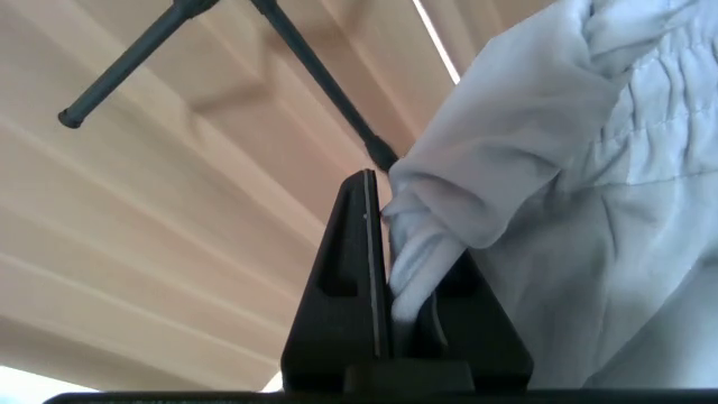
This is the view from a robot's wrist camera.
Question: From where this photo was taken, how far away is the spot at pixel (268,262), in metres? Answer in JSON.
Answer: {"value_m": 0.948}

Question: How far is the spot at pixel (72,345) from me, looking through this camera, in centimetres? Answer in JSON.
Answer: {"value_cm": 100.2}

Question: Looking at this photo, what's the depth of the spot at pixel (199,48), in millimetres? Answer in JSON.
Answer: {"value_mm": 591}

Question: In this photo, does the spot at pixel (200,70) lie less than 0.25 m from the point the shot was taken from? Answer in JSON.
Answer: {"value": false}

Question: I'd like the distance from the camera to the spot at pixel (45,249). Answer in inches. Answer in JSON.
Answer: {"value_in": 31.9}

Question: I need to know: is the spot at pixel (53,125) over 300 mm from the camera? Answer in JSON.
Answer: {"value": true}

